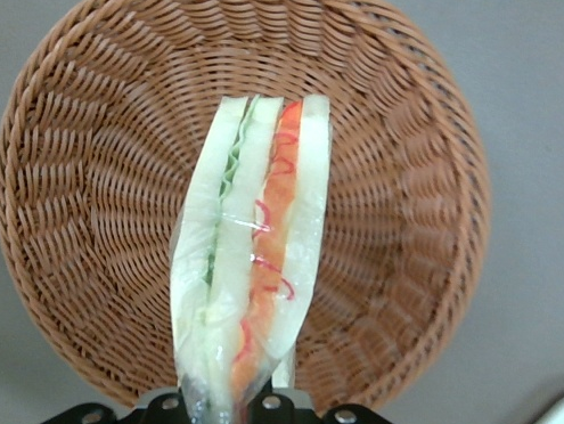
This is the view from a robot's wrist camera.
Query: Find the distance between the surface at x=236, y=140 and the camera. (in mm) No need to be exact. Digits only.
Result: 172
Query: Tell me how far into the scene the surface at x=262, y=215 sits, measured from the camera. (in mm) No need to be exact. Digits only.
Result: 152
Query: How much distance separates the camera from the sandwich at x=247, y=268? (in mm) No need to be exact. Digits only.
Result: 143
Query: distance camera the basket at x=83, y=176
(in mm) No need to be exact. Digits only.
Result: 302
Query: How far away from the viewer does the surface at x=441, y=27 sit? (in mm) No need to be exact. Digits only.
Result: 277
Query: How far off is the surface at x=357, y=200 from whoever took this picture? (in mm) No need to be exact. Digits only.
Result: 284
